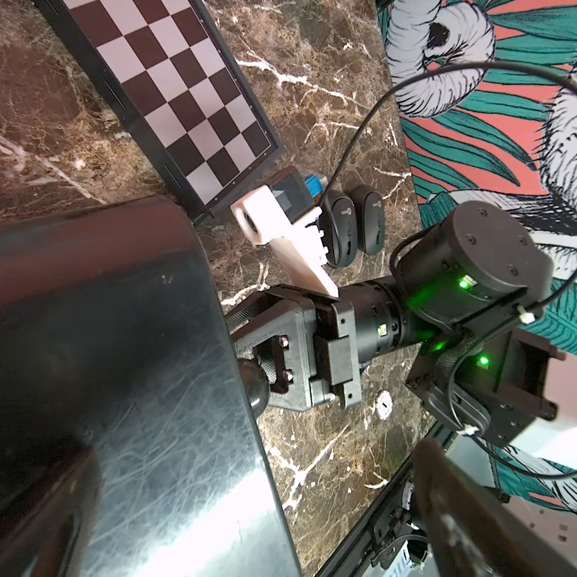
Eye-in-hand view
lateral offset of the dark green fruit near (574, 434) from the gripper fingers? This image doesn't seem to have a dark green fruit in it.
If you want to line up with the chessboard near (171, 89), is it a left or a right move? Left.
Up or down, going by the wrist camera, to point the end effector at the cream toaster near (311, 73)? This photo doesn't show any cream toaster.
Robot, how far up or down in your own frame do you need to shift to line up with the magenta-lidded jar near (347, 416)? I can't spot any magenta-lidded jar.
